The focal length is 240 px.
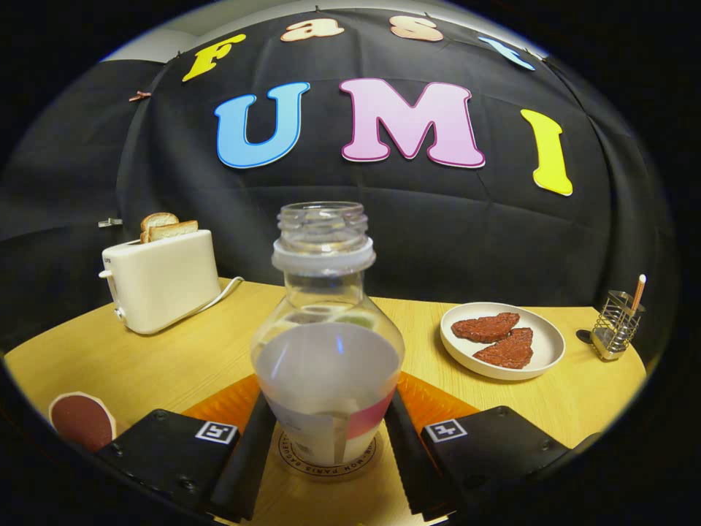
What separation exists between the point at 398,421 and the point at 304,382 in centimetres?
5.0

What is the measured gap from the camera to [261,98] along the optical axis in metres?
0.49

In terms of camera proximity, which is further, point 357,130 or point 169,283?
point 357,130

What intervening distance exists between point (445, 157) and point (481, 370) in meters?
0.48

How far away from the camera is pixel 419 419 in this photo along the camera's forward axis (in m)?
0.08

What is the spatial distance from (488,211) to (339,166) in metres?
0.36

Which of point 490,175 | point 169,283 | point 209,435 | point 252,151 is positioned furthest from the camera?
point 252,151

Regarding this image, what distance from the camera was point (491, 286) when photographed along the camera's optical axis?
0.51 meters

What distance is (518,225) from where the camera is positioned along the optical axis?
46.7cm

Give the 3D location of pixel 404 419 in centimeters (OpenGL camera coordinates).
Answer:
(2.5, -7.7, -8.0)

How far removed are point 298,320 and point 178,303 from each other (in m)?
0.37

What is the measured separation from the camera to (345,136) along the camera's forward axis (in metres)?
0.49

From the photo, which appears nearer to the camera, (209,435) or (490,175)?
(209,435)

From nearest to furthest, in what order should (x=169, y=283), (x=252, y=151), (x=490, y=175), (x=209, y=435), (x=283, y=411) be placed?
(x=209, y=435) → (x=283, y=411) → (x=169, y=283) → (x=490, y=175) → (x=252, y=151)

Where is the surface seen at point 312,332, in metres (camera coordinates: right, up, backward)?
(-0.013, -0.027, -0.078)

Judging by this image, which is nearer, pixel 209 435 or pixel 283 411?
pixel 209 435

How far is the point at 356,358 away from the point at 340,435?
0.162ft

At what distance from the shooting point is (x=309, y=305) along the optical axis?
8.0 cm

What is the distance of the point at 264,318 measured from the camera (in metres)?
0.37

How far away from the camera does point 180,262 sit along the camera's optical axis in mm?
328

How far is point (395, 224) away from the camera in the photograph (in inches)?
20.49

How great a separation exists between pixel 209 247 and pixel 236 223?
8.40 inches

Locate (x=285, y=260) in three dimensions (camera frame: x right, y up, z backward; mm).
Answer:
(-20, 1, -74)
